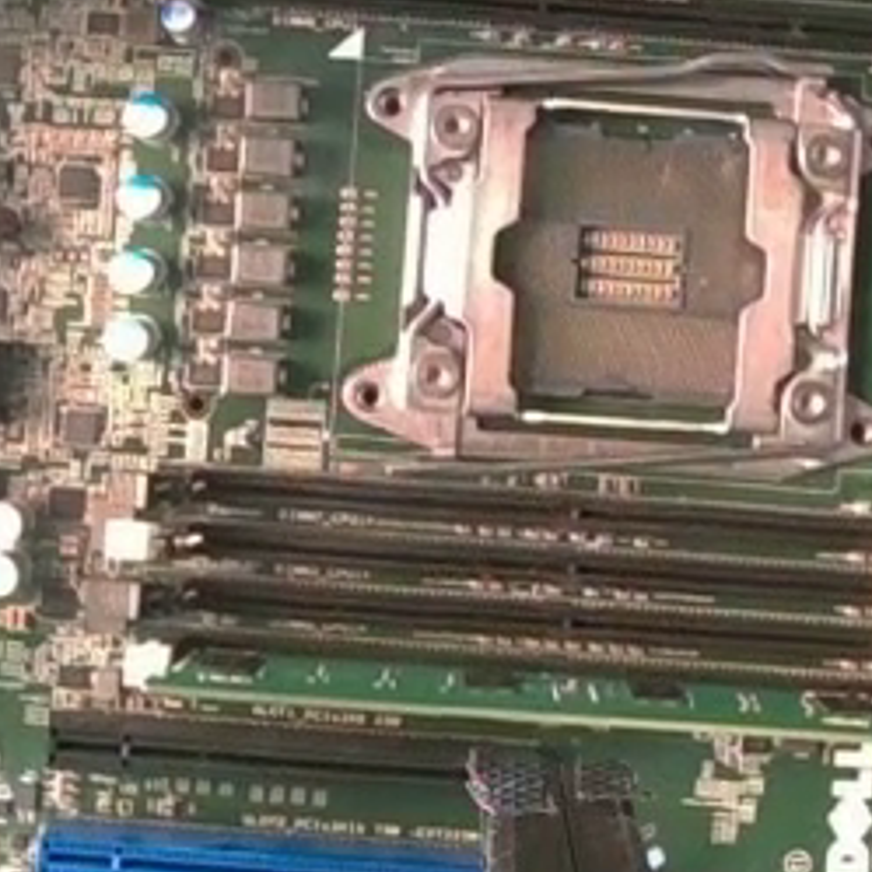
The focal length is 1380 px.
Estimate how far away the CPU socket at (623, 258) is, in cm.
26.0
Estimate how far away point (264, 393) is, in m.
0.263
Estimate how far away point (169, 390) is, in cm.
26.3
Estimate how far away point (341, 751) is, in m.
0.257
